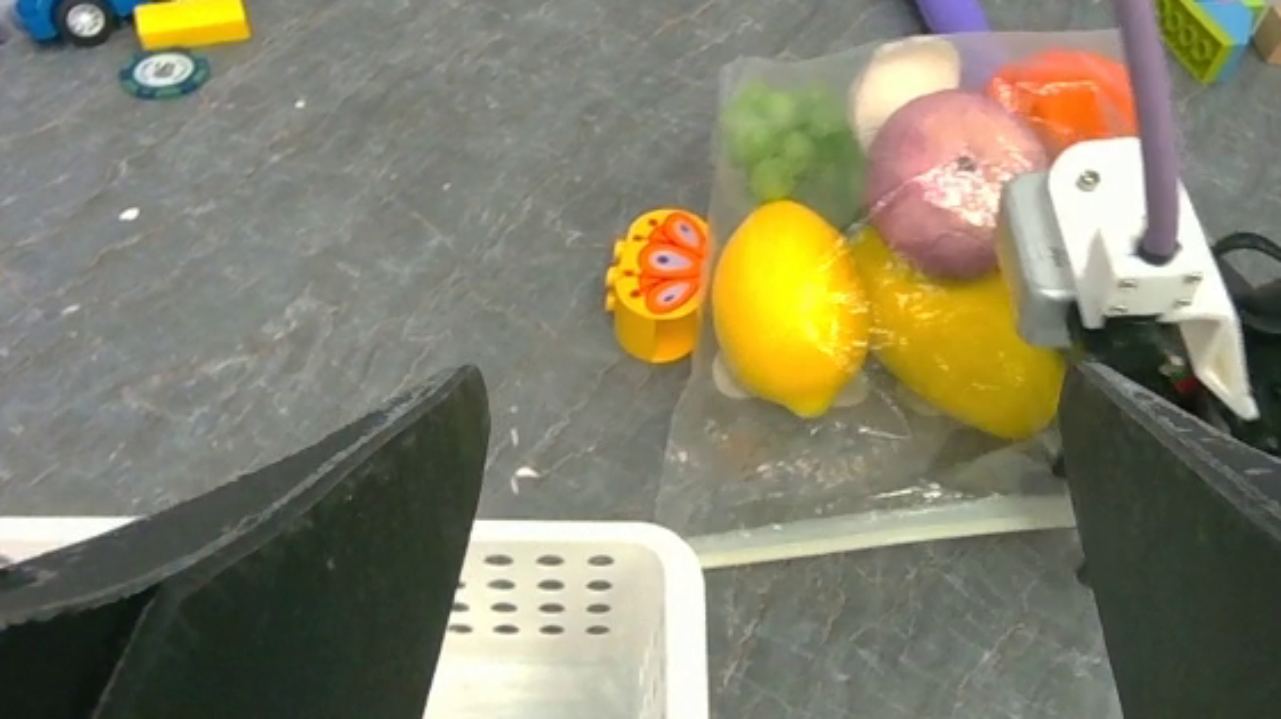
Q: Is the orange butterfly toy at (x=654, y=281)'s width under 3.8 inches?
A: yes
Q: If you measured the orange butterfly toy at (x=654, y=281) with a tape, what would you get along its longest side? [inches] Number only.
A: 2.7
